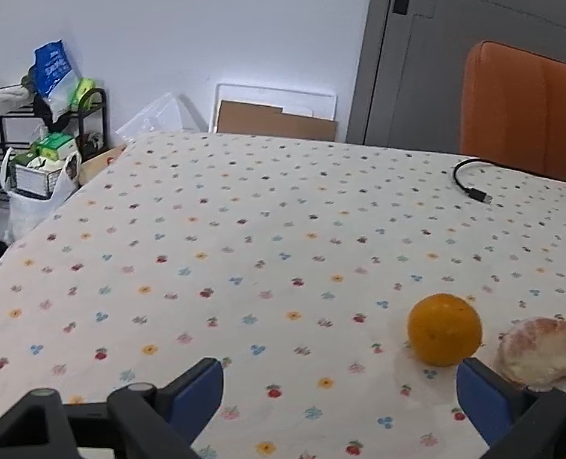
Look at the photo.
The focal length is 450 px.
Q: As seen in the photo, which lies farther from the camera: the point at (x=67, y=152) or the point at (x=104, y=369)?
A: the point at (x=67, y=152)
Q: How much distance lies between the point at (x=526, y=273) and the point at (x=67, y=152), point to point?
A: approximately 154.9 centimeters
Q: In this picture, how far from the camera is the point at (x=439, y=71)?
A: approximately 154.9 centimeters
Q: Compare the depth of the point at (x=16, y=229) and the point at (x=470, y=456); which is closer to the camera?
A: the point at (x=470, y=456)
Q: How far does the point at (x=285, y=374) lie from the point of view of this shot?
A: approximately 20.9 centimeters
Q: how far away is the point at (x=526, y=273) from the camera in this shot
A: approximately 30.1 centimeters
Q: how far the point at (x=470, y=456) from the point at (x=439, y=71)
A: approximately 163.0 centimeters
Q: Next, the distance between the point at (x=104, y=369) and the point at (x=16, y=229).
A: approximately 160.7 centimeters
